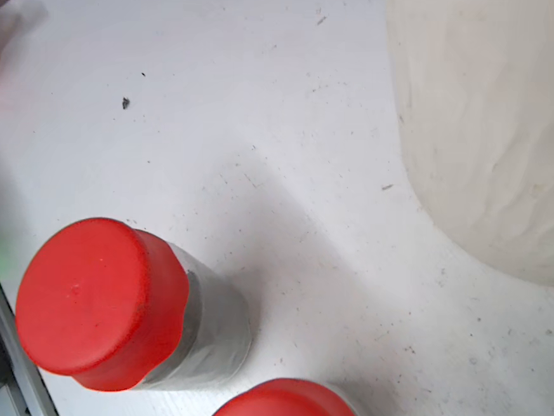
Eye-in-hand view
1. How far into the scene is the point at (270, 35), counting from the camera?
around 0.39 meters
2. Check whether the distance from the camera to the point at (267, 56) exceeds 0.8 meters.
no
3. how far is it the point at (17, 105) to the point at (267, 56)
around 0.25 meters
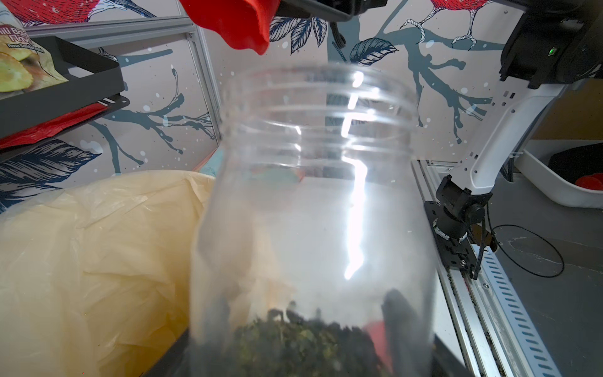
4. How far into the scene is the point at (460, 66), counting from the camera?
around 0.60 meters
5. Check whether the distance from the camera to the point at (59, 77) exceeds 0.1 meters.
yes
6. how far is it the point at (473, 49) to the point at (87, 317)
around 0.92 meters
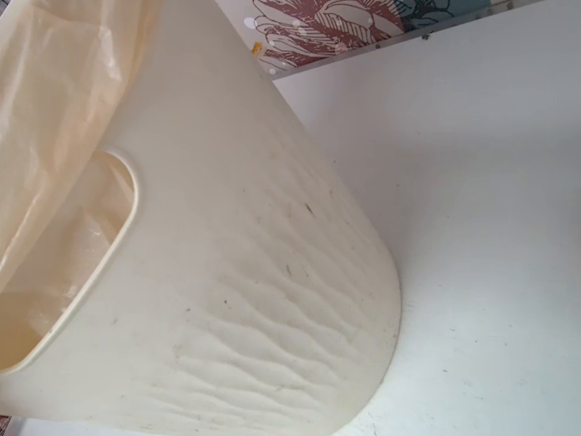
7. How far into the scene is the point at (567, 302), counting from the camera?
around 0.28 meters
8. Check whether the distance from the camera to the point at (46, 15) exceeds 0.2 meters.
no
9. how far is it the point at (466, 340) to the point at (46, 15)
around 0.30 meters
